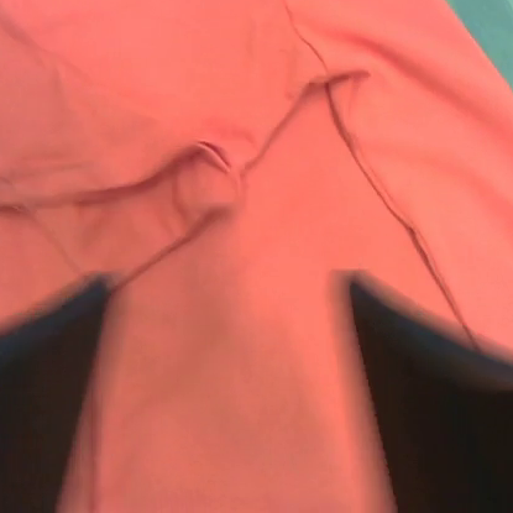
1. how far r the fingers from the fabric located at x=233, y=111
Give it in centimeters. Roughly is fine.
Roughly 11 centimeters
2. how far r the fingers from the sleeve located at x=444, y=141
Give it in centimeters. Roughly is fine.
Roughly 16 centimeters
